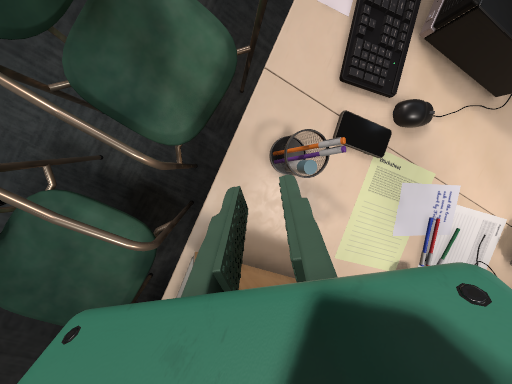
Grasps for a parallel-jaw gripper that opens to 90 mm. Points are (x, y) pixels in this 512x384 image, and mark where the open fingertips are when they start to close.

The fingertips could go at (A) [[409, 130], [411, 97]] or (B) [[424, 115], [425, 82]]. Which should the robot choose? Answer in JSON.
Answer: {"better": "A", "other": "finger_hits_object"}

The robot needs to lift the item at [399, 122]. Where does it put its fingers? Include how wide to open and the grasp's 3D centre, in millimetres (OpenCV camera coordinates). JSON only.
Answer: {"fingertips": [[409, 131], [414, 96]], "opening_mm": 80, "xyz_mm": [379, -188, 444]}

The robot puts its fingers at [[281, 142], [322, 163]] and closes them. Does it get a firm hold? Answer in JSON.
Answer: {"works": true}

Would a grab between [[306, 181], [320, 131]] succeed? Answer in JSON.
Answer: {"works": true}

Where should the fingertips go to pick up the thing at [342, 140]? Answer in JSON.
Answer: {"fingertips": [[301, 128], [303, 179]]}

